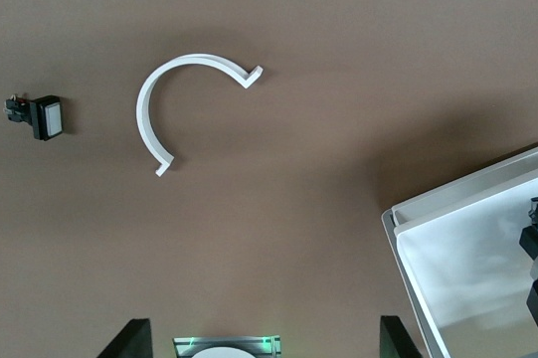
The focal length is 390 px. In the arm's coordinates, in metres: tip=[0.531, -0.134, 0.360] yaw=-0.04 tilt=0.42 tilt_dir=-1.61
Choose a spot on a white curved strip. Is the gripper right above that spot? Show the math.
White curved strip: pixel (222, 64)
Where the gripper would land: (282, 87)
Offset right in the picture ≈ -0.068 m
Offset up in the picture ≈ 0.035 m
Picture right, in the arm's axes = (cos(yaw), sin(yaw)) = (cos(-0.04), sin(-0.04)) = (0.999, -0.040)
Picture up, in the arm's axes = (-sin(yaw), cos(yaw)) = (0.040, 0.999)
Move = offset right × picture right + offset up × picture up = -0.068 × (0.999, -0.040) + 0.035 × (0.040, 0.999) = (-0.067, 0.038) m
New position = tip + move = (0.531, -0.134) + (-0.067, 0.038) = (0.464, -0.096) m
Distance to move = √((-0.067)² + 0.038²) = 0.077 m
Lined up (within 0.02 m)? 0.077 ≥ 0.02, so no
